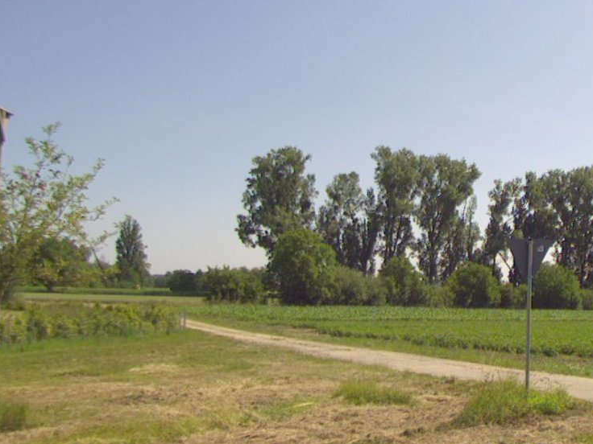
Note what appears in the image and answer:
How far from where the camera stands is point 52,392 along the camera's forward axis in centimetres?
1701

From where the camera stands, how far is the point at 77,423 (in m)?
12.1

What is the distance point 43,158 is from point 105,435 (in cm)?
364

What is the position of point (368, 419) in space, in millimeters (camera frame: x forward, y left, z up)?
(11673, -1076, -2841)

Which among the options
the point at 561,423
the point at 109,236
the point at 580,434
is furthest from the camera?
the point at 109,236

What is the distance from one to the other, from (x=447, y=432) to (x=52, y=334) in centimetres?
2324

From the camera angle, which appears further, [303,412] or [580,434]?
[303,412]

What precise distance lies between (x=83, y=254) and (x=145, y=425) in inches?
99.4

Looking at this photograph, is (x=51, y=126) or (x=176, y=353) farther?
(x=176, y=353)

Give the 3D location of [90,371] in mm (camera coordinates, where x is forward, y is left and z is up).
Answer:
(21563, 5380, -3822)

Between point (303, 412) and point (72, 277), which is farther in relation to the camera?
point (303, 412)

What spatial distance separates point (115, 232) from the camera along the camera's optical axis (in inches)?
472

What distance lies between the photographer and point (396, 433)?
10.2 meters

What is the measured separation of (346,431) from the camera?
1069 centimetres

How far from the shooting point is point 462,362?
79.9ft

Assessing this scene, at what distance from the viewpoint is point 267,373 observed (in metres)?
20.5

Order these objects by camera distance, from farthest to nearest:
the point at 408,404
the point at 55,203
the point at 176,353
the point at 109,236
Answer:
1. the point at 176,353
2. the point at 408,404
3. the point at 109,236
4. the point at 55,203

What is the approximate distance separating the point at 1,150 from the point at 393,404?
692 centimetres

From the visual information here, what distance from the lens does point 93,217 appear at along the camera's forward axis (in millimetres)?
12131

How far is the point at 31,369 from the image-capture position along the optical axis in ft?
73.0

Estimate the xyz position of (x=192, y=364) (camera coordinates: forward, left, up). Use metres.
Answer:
(23.61, 3.02, -4.04)

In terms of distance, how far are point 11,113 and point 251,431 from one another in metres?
5.38

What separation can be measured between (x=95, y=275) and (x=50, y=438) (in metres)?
2.28
